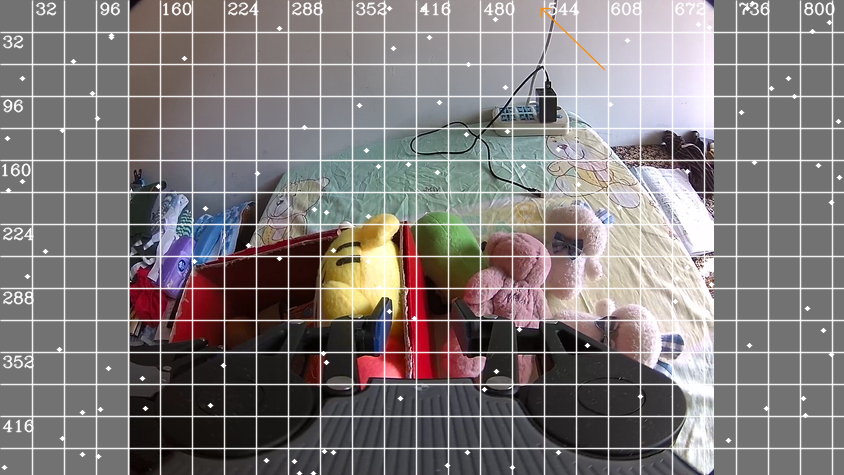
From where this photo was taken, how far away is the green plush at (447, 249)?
11.6 inches
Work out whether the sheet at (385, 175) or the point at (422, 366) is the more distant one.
the sheet at (385, 175)
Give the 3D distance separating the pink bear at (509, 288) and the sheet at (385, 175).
14.4 inches
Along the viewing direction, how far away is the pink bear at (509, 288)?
9.7 inches
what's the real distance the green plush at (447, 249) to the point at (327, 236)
5.0 inches
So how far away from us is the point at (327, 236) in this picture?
9.8 inches
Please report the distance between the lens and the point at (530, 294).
9.8 inches
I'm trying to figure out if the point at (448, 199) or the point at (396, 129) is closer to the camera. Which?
the point at (448, 199)
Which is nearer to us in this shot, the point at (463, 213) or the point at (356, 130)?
the point at (463, 213)
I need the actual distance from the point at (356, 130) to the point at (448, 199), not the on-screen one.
12.4 inches
